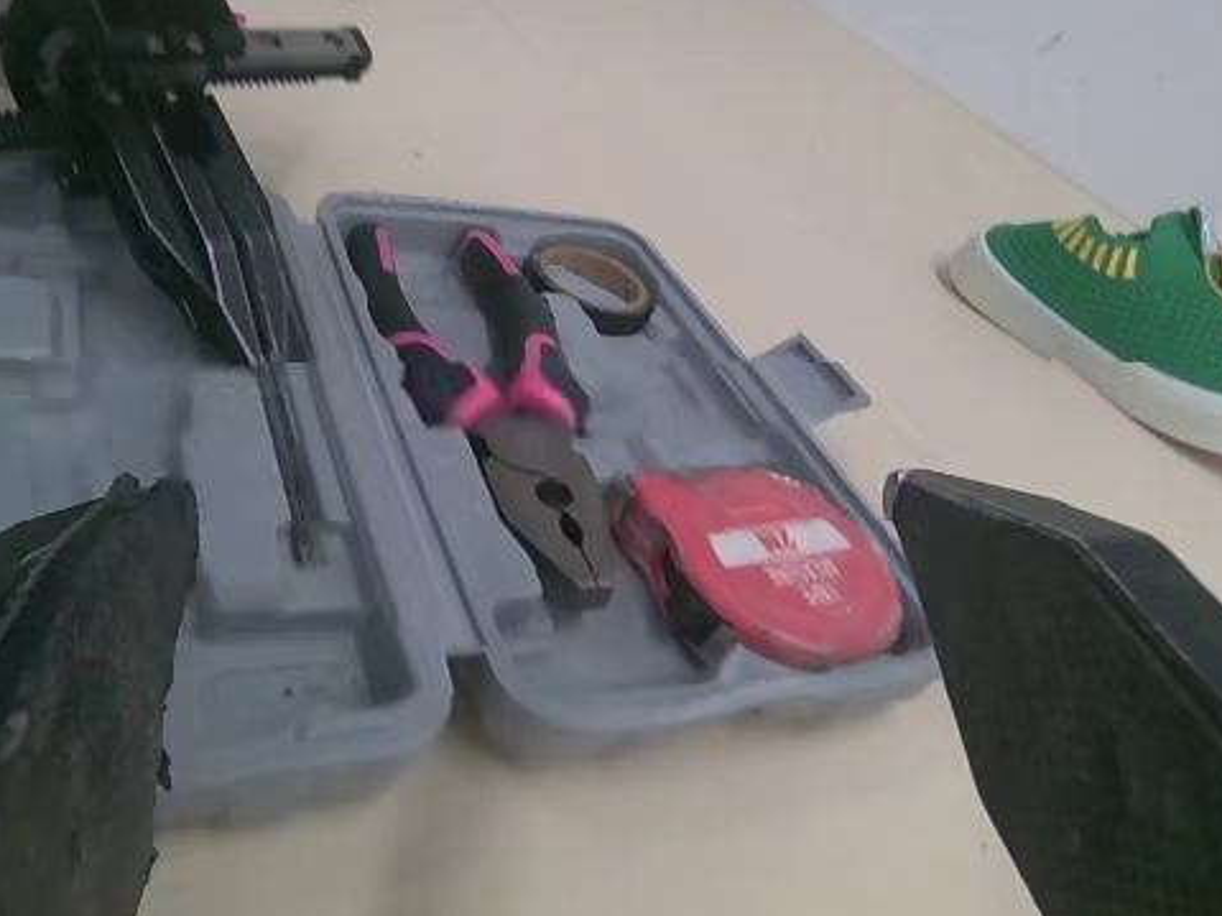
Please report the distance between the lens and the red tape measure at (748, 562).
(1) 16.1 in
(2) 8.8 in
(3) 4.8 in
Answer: (2)
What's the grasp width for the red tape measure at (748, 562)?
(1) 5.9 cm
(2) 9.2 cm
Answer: (1)
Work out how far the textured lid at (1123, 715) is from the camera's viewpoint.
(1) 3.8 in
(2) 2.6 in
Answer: (2)
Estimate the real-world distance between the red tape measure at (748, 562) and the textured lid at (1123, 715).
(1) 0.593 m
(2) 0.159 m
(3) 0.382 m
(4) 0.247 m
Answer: (2)
